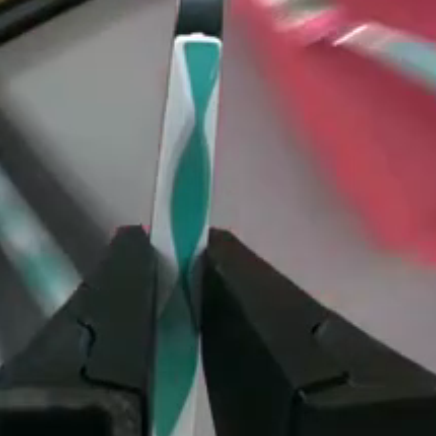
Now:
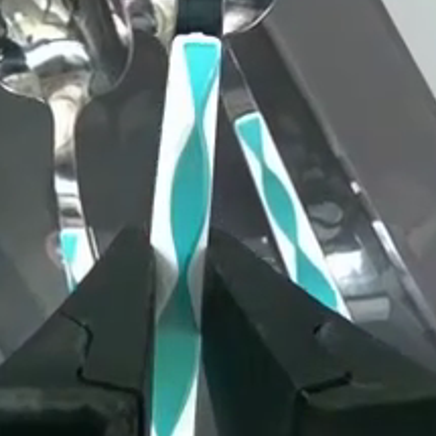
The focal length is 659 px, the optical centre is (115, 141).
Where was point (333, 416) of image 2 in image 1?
on the gripper
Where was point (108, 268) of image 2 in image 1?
on the gripper
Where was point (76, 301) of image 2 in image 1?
on the gripper
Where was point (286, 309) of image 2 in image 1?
on the gripper
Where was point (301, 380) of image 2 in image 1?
on the gripper
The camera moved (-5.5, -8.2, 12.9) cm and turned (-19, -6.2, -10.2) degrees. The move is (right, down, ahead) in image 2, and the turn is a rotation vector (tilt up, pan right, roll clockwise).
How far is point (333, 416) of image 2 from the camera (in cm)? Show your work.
Same point in image 1: it moves with the camera, so can't triangulate
Estimated depth: about 5.6 cm
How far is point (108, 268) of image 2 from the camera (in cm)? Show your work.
Same point in image 1: it moves with the camera, so can't triangulate
Estimated depth: about 8.8 cm
